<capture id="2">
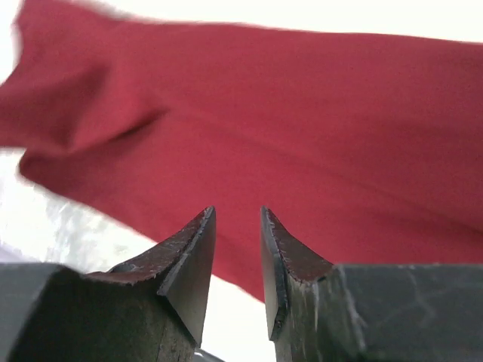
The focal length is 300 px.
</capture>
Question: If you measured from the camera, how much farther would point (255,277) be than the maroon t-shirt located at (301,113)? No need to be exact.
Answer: Looks like 4 cm.

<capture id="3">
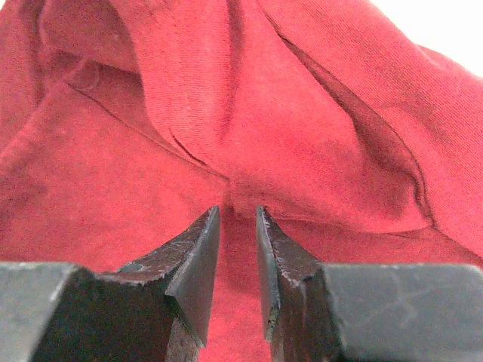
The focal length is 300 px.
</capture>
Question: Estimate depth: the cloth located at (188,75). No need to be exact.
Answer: That's 12 cm.

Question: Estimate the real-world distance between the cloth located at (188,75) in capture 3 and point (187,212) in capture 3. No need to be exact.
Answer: ~8 cm

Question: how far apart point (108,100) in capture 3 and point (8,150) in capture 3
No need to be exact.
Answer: 6 cm or so.

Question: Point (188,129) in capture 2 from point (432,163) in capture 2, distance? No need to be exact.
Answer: Around 20 cm.

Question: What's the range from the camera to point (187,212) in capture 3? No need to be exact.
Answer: 17 cm.

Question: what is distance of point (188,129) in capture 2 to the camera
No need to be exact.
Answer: It's roughly 28 cm from the lens.

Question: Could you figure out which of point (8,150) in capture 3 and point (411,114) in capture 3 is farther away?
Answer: The farther one is point (8,150) in capture 3.

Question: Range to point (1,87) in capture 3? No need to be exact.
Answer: 16 cm or so.

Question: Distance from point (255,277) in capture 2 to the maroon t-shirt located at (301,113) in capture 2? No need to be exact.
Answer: I'd say 14 cm.

